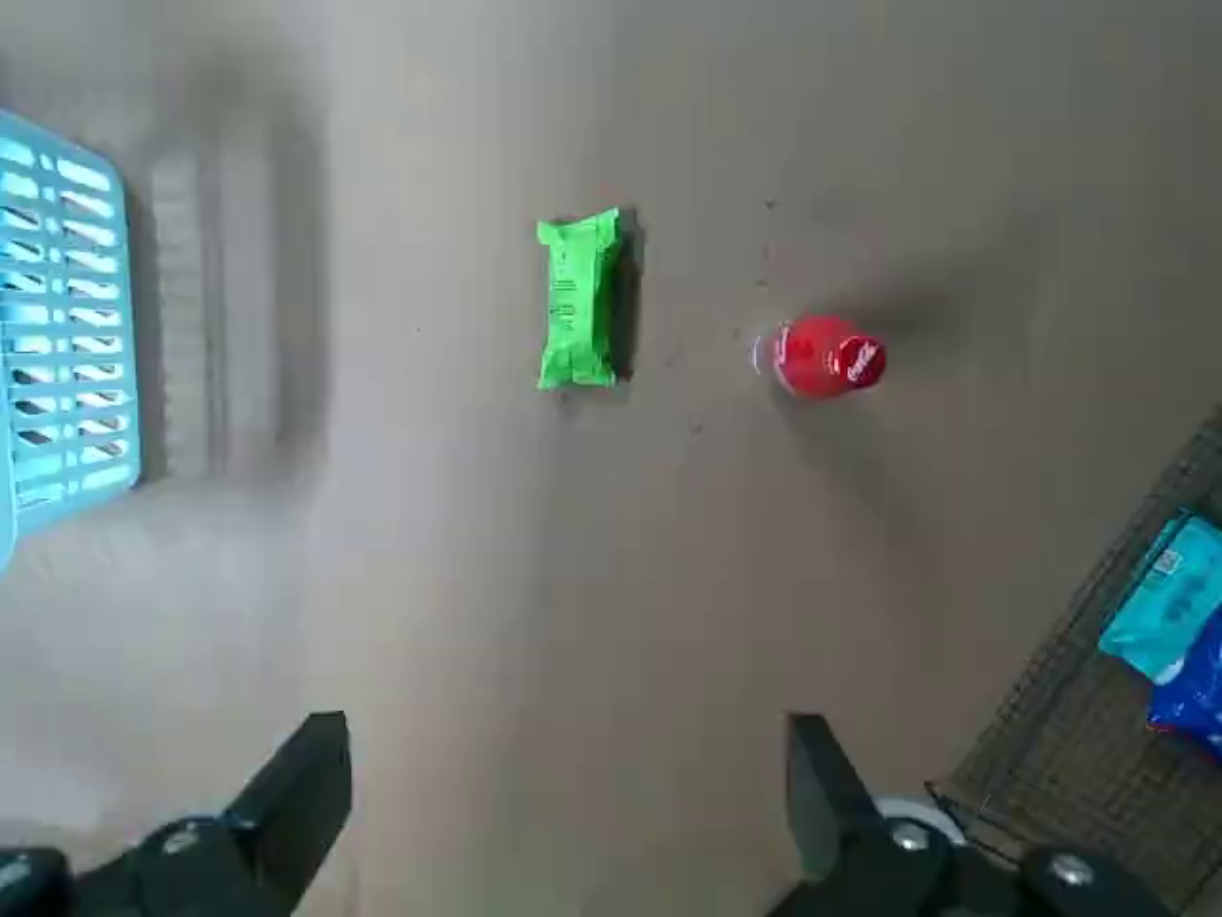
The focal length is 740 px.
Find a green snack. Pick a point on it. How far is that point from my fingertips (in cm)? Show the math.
Where the fingertips would meet: pixel (573, 720), depth ≈ 15.6 cm
Green snack: pixel (583, 247), depth ≈ 50.9 cm
Ahead = object depth - fingertip depth = 50.9 - 15.6 = 35.3 cm
Right of the fingertips ≈ -1.2 cm
Down from the fingertips ≈ -20.2 cm
Total distance = sqrt(ahead^2 + right^2 + down^2) = sqrt(35.3^2 + (-1.2)^2 + (-20.2)^2) = 40.7 cm
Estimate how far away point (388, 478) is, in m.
0.57
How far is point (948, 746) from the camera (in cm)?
59.3
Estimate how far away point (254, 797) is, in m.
0.11
